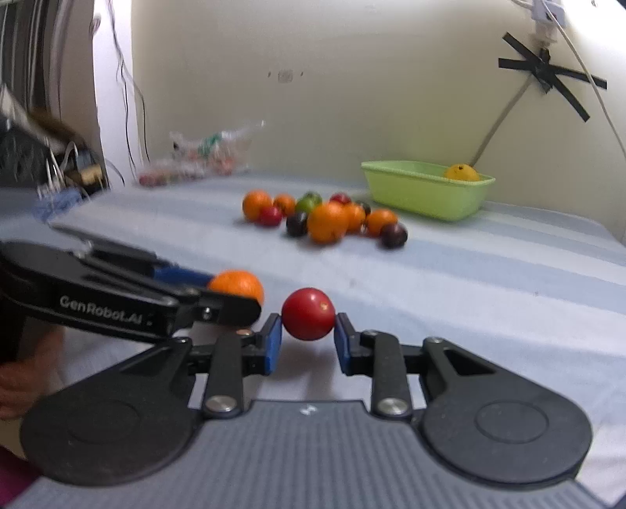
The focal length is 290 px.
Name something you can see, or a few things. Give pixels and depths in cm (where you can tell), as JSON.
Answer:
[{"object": "held orange", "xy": [237, 285], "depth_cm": 17.4}, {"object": "red round fruit", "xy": [308, 319], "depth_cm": 13.6}, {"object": "clear plastic bag", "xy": [196, 161]}]

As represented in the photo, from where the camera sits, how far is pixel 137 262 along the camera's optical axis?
17.1cm

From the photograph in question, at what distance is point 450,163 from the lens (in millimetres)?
468

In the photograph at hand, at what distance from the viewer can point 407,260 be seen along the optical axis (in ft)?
0.85

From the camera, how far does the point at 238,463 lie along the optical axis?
0.04 metres

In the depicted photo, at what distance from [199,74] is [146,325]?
72.7cm

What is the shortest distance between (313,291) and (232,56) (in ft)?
2.12

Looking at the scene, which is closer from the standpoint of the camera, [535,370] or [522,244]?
[535,370]

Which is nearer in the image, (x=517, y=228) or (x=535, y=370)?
(x=535, y=370)

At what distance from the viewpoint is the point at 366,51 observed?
0.44 m

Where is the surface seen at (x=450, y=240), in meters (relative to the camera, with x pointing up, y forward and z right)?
(0.012, 0.288, 0.155)

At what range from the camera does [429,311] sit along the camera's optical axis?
0.19 meters

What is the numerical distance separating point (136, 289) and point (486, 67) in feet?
1.83

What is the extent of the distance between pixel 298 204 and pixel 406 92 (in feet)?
1.02

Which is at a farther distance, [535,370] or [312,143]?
[312,143]

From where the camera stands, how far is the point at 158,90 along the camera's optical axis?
681 mm

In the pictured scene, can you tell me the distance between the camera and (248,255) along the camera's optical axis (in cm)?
28.4

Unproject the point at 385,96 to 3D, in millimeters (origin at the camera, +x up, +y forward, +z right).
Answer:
(284, 466, 142)
